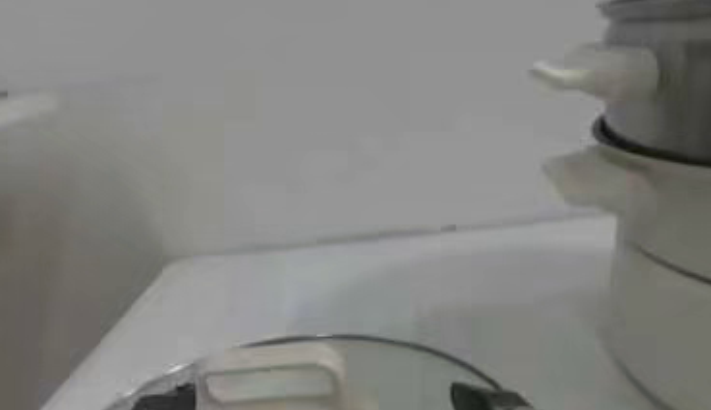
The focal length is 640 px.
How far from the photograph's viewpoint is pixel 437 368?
429 millimetres

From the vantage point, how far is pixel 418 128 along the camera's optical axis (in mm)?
681

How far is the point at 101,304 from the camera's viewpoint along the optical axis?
2.471 ft

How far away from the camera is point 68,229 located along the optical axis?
72.8cm

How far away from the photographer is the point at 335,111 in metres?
0.680

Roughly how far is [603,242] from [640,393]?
255mm

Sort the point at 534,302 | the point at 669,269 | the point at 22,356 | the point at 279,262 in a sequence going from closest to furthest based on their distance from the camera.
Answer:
1. the point at 669,269
2. the point at 534,302
3. the point at 279,262
4. the point at 22,356

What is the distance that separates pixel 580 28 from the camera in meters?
0.650

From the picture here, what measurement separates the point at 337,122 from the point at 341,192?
0.076 metres

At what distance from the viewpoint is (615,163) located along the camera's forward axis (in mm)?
350

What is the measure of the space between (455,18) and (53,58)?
428 millimetres

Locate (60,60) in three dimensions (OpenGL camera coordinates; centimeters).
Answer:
(-32.3, 15.8, -67.5)

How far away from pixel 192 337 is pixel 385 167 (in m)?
0.285

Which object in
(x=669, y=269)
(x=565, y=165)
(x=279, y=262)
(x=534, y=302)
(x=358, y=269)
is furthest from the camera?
(x=279, y=262)

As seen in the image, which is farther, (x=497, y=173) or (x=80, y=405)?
(x=497, y=173)

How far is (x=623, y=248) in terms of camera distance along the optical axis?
37.9cm

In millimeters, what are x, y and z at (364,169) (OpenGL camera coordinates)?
(7, 38, -696)

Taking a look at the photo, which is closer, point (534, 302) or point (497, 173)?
point (534, 302)

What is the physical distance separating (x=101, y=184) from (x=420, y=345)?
0.441 metres

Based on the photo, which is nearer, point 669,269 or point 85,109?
point 669,269

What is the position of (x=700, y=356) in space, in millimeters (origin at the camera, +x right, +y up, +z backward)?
(167, -74, -322)

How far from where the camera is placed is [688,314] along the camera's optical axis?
12.75 inches

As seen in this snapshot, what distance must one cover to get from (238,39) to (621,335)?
46.3 cm
